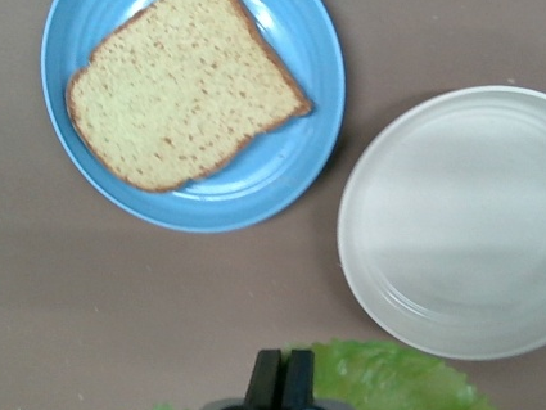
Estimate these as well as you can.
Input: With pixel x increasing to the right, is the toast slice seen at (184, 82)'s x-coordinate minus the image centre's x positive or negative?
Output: negative
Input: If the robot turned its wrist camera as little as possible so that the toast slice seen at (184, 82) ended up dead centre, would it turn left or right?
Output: left
